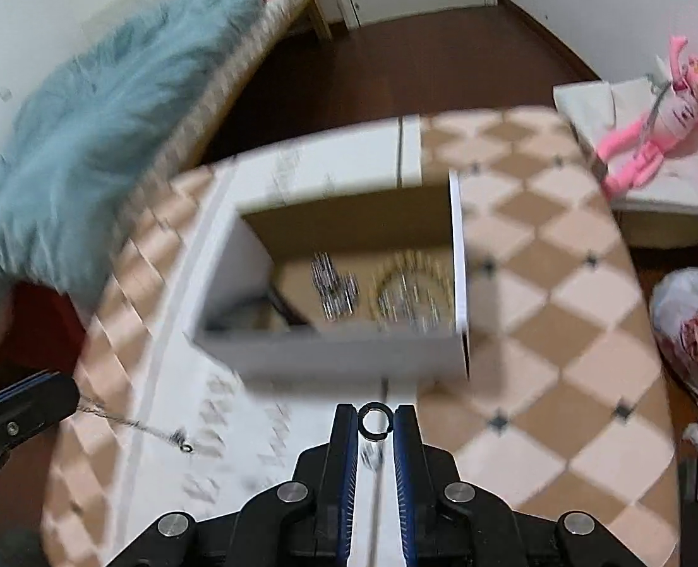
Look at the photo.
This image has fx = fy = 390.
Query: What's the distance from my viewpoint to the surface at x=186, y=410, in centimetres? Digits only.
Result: 29.9
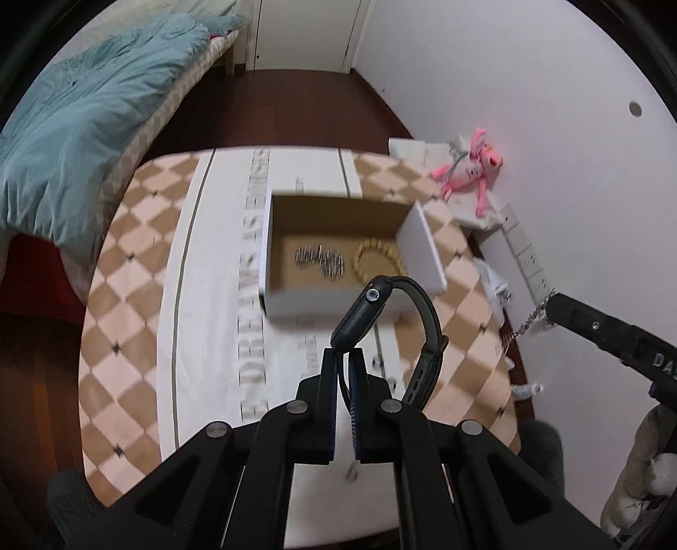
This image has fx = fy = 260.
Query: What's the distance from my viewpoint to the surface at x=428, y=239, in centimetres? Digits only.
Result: 27.6
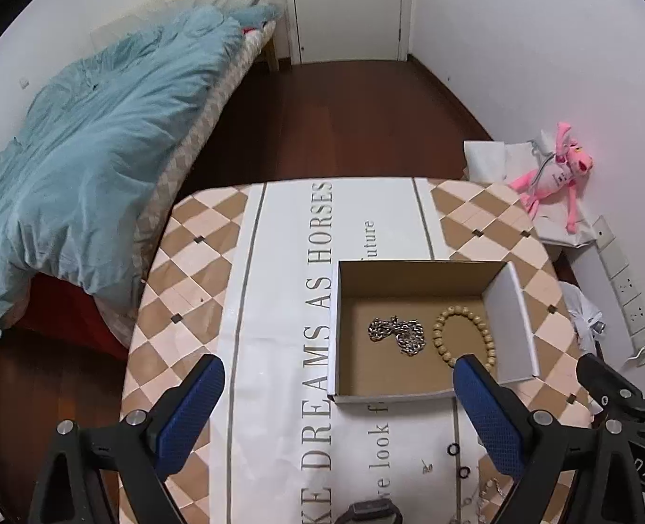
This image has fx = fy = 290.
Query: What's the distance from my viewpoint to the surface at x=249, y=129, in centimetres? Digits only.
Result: 137.9
